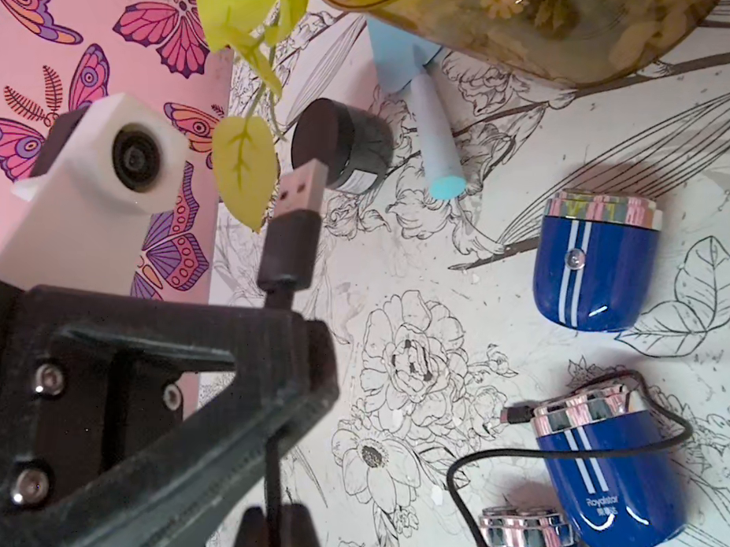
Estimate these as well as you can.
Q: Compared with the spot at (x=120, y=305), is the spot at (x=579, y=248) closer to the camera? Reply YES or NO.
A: NO
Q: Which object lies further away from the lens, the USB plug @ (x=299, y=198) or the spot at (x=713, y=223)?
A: The spot at (x=713, y=223)
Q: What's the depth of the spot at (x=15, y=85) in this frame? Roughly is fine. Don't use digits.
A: Sixty centimetres
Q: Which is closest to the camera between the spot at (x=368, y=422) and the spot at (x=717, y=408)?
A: The spot at (x=717, y=408)
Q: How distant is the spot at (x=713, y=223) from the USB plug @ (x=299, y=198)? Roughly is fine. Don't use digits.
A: Twenty-five centimetres
